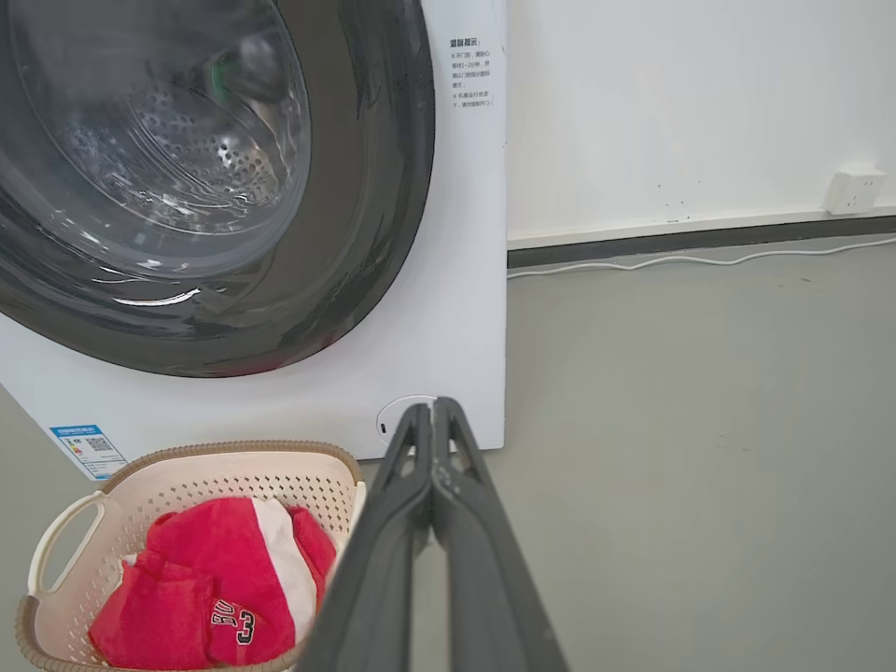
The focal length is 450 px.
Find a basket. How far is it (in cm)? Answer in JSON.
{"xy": [203, 478], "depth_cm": 49.9}
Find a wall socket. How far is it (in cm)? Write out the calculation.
Location: (852, 189)
Edge pixels: (844, 215), (865, 161)
Size in the image = √((865 − 844)² + (215 − 161)²) = 58 px
Real size ≈ 9.9 cm
Distance = focal length × real size ÷ size in the image = 450 × 9.9 ÷ 58 = 76.8 cm
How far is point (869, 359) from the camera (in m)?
0.62
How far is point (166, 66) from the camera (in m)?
0.34
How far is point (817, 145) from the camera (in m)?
0.77
